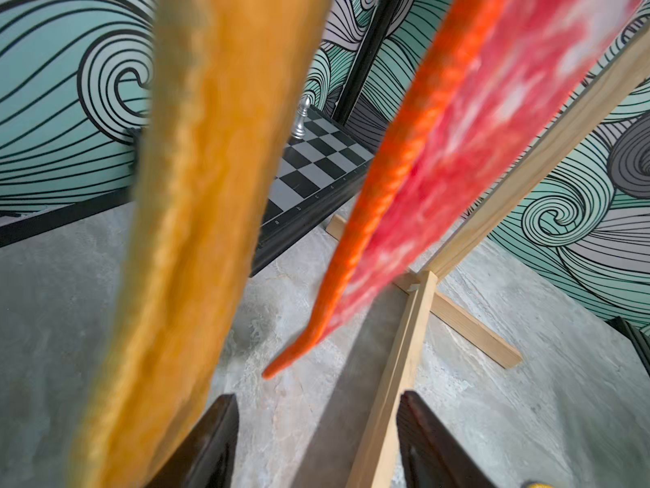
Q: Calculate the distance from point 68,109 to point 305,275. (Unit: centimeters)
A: 24.4 centimeters
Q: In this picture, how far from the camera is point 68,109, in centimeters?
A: 21.7 centimeters from the camera.
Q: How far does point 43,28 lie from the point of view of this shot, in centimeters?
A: I'd estimate 18.1 centimeters.
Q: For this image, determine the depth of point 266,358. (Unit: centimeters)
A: Roughly 21.8 centimeters.
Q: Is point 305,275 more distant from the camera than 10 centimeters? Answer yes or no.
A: yes
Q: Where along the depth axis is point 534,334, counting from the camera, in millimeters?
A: Looks like 410 millimeters.
